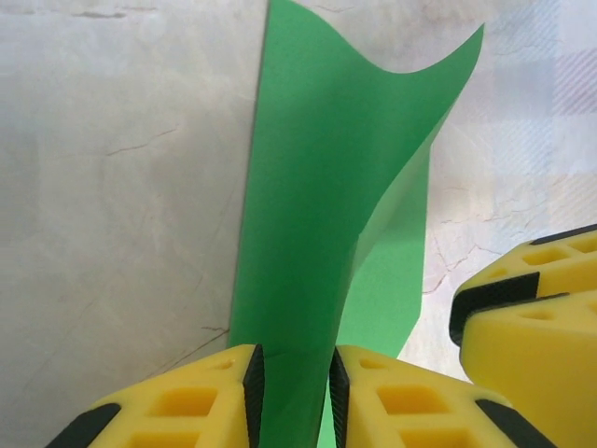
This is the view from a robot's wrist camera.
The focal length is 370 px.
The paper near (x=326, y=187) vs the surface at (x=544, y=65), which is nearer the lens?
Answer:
the paper near (x=326, y=187)
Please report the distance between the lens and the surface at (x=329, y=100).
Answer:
~120 mm
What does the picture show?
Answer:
Yellow and black gripper fingers are at a partly folded green sheet of paper on a pale, marked surface.
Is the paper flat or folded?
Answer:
Partly folded over
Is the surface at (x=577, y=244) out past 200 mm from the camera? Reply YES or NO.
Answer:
NO
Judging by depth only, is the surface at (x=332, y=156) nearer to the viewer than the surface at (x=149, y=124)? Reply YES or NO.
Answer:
NO
